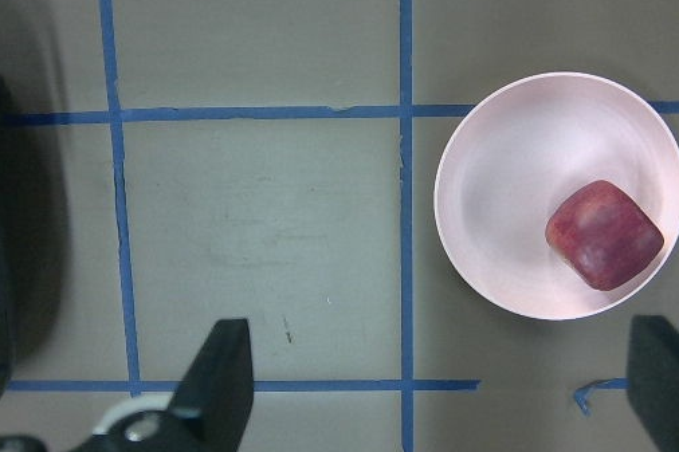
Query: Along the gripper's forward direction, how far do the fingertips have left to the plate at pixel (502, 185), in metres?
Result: Roughly 0.356 metres.
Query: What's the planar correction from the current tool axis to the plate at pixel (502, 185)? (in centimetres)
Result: 7.0 centimetres to the right; 3.8 centimetres down.
